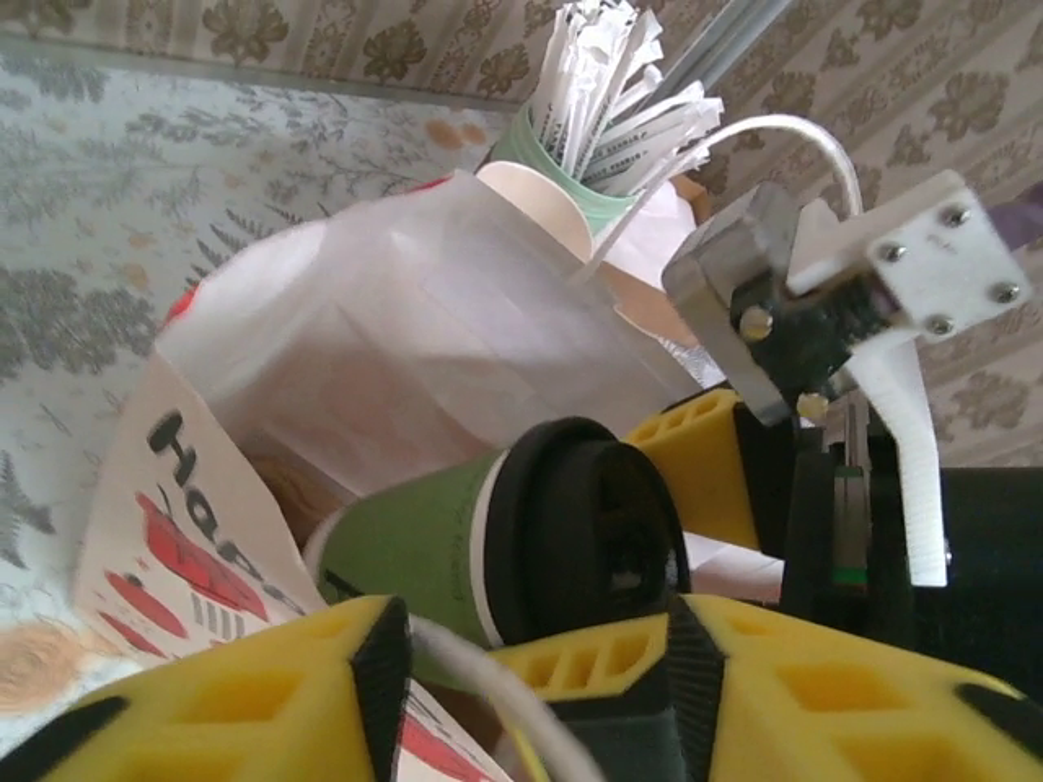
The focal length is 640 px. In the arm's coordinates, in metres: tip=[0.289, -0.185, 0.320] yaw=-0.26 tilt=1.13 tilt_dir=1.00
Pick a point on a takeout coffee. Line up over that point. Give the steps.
Takeout coffee: pixel (522, 546)
Going straight down, the gripper lands at: (205, 759)
Offset right in the picture ≈ 0.030 m
Offset up in the picture ≈ 0.035 m
Picture right, in the arm's axes = (cos(yaw), sin(yaw)) = (cos(-0.26), sin(-0.26)) = (0.966, -0.257)
Picture up, in the arm's axes = (-sin(yaw), cos(yaw)) = (0.257, 0.966)
Move = offset right · picture right + offset up · picture up = 0.030 · (0.966, -0.257) + 0.035 · (0.257, 0.966) = (0.038, 0.026) m
Goal = tip + move = (0.289, -0.185) + (0.038, 0.026) = (0.327, -0.159) m
Length of the move = √(0.038² + 0.026²) = 0.046 m
Lined up before the move (within 0.02 m)? 0.046 ≥ 0.02, so no
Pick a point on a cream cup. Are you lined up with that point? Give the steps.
Cream cup: pixel (538, 202)
Going straight down, the gripper lands at: (205, 759)
Offset right in the picture ≈ 0.100 m
Offset up in the picture ≈ 0.309 m
Picture right, in the arm's axes = (cos(yaw), sin(yaw)) = (cos(-0.26), sin(-0.26)) = (0.966, -0.257)
Picture up, in the arm's axes = (-sin(yaw), cos(yaw)) = (0.257, 0.966)
Move = offset right · picture right + offset up · picture up = 0.100 · (0.966, -0.257) + 0.309 · (0.257, 0.966) = (0.176, 0.273) m
Goal = tip + move = (0.289, -0.185) + (0.176, 0.273) = (0.465, 0.088) m
Length of the move = √(0.176² + 0.273²) = 0.325 m
Lined up (within 0.02 m)? 0.325 ≥ 0.02, so no
